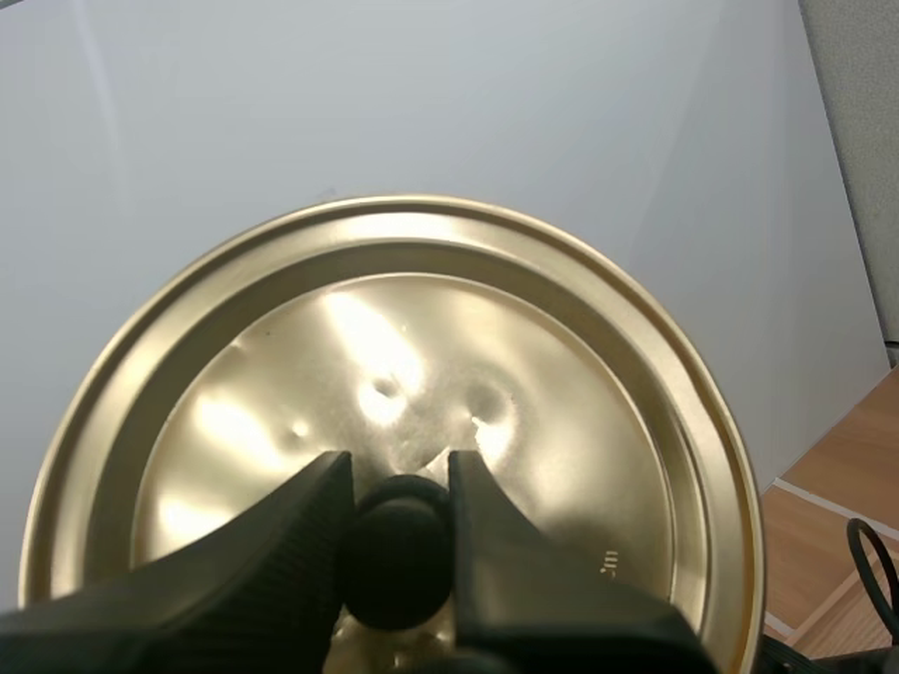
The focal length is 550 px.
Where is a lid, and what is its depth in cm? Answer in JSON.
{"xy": [401, 330], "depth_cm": 14.2}
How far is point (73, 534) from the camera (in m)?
0.126
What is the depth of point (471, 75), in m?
0.451
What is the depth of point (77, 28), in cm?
33.6
